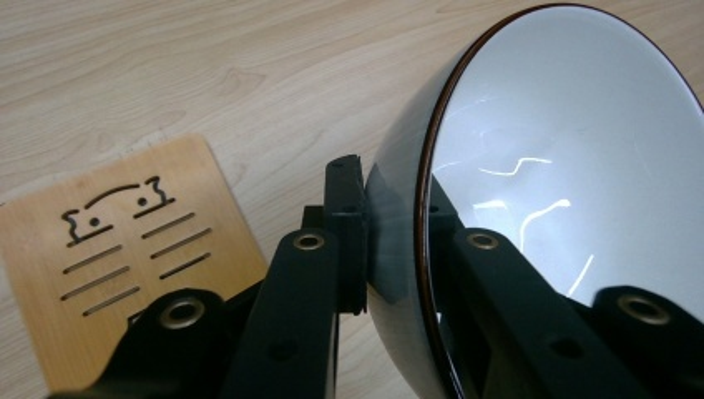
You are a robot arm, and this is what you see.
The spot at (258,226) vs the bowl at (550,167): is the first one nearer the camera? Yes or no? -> No.
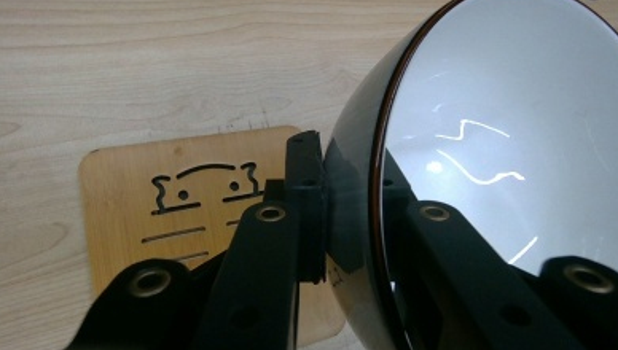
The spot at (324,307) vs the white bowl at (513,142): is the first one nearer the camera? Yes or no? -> No.
